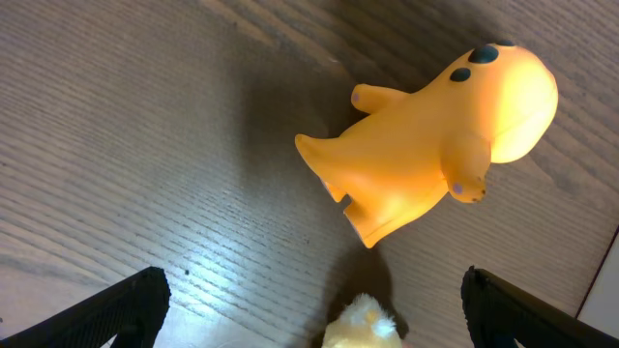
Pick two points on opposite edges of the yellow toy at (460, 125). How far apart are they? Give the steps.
True size ≈ 13.0 cm
Edges: (324, 183), (555, 85)
Apparent size = √((555 - 324)² + (183 - 85)²) = 251 px
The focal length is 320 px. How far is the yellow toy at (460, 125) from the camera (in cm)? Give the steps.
Distance = focal length × true size / apparent size = 320 × 13.0 / 251 = 16.6 cm
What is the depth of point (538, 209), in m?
0.228
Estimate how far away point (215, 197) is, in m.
0.202
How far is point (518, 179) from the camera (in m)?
0.225
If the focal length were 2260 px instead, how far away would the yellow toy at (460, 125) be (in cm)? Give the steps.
Distance = focal length × true size / apparent size = 2260 × 13.0 / 251 = 117.1 cm
